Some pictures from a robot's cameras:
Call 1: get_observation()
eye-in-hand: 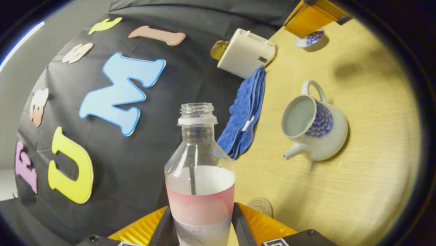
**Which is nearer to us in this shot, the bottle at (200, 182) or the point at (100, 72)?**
the bottle at (200, 182)

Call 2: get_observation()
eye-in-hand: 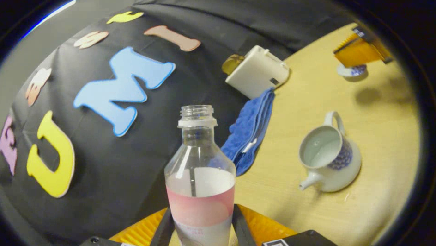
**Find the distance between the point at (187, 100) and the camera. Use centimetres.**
approximately 52.1 cm

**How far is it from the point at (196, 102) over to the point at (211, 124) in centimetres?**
approximately 44.3 cm

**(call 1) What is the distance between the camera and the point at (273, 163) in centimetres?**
approximately 26.5 cm

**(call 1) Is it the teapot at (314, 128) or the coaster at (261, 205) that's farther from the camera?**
the coaster

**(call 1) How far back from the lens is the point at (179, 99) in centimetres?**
approximately 53.0 cm

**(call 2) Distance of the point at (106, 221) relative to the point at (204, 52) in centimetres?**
approximately 88.4 cm

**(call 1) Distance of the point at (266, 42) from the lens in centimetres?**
approximately 43.0 cm

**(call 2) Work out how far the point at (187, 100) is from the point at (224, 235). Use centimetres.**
approximately 48.7 cm

